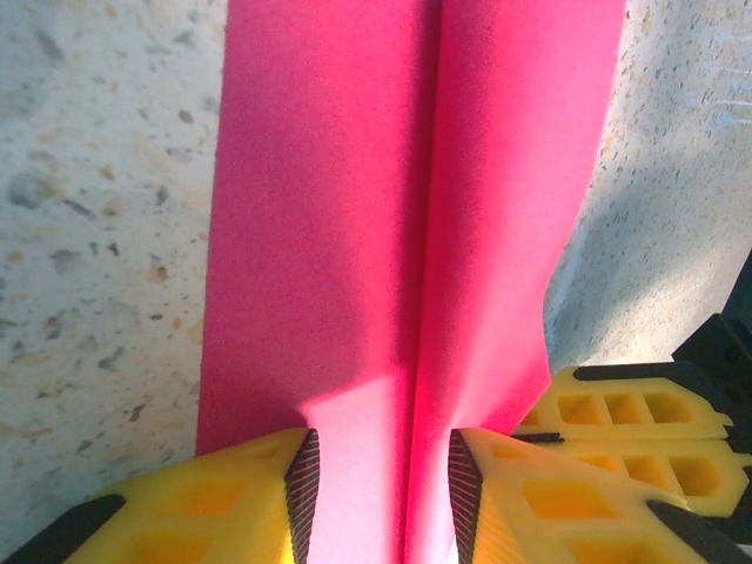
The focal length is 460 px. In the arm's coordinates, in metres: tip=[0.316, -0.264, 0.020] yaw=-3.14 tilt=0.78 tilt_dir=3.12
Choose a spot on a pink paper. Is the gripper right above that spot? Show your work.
Pink paper: pixel (337, 269)
Spot straight below the gripper: (351, 424)
Gap right in the image: about -0.002 m
Gap up in the image: about 0.039 m
Image right, in the arm's axes = (cos(yaw), sin(yaw)) = (cos(-3.14), sin(-3.14)) = (-1.000, -0.002)
Image up, in the arm's axes = (-sin(yaw), cos(yaw)) = (0.002, -1.000)
Move = gap right * image right + gap up * image up = -0.002 * (-1.000, -0.002) + 0.039 * (0.002, -1.000) = (0.002, -0.039) m
New position = tip + move = (0.316, -0.264) + (0.002, -0.039) = (0.318, -0.303) m
Length of the move = sqrt(0.002^2 + (-0.039)^2) = 0.039 m
Lined up (within 0.02 m)? 0.039 >= 0.02, so no
